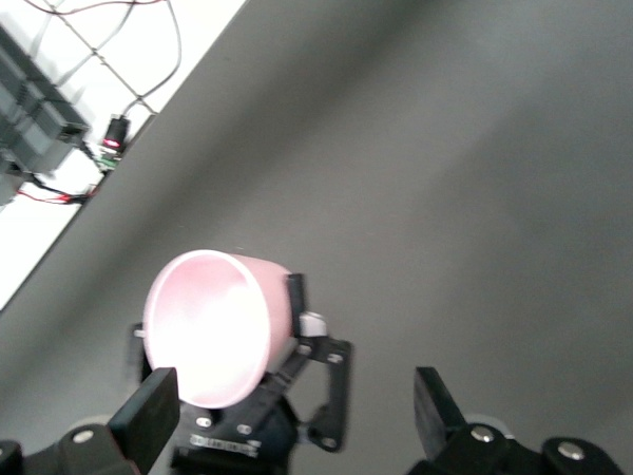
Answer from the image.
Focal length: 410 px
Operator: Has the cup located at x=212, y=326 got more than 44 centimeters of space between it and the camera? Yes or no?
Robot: no
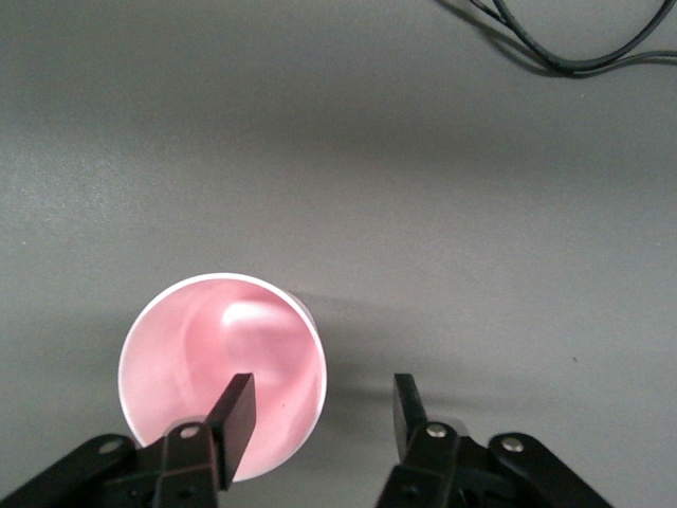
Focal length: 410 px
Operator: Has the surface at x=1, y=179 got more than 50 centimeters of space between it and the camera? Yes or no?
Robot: no
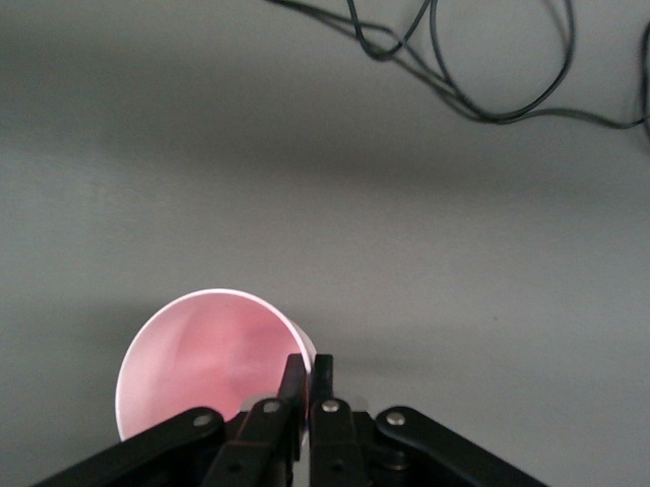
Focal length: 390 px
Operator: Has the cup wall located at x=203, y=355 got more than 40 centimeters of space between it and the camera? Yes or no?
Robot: no
